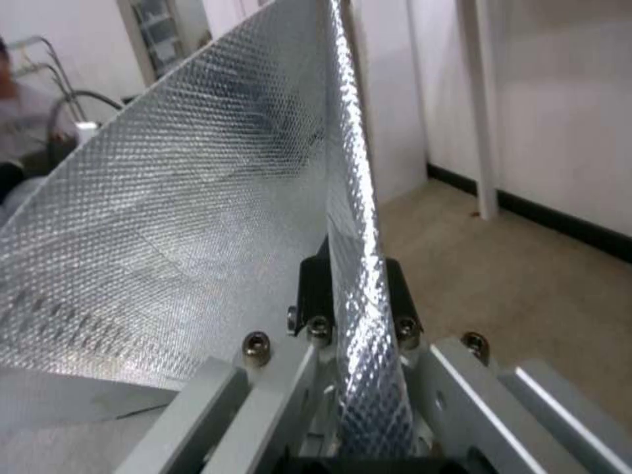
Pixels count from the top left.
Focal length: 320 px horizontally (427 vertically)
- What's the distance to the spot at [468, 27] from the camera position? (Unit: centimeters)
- That's 93cm.
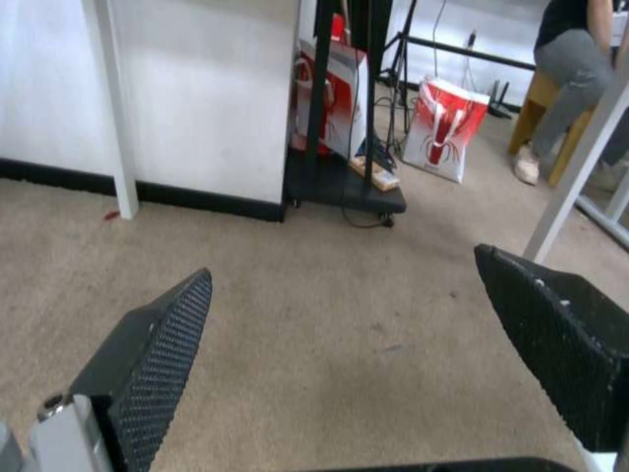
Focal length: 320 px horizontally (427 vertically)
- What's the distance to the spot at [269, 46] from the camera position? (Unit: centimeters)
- That's 79cm.
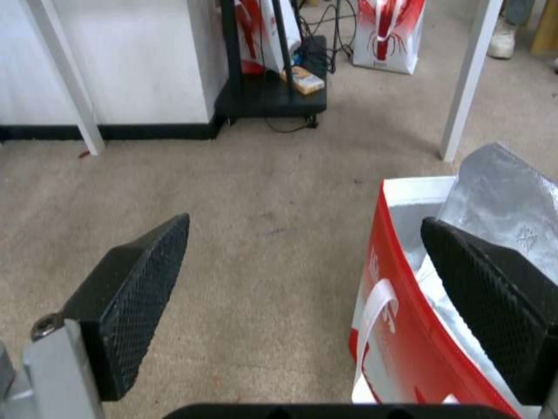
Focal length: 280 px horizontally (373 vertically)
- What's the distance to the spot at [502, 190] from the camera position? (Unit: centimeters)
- That's 37cm.
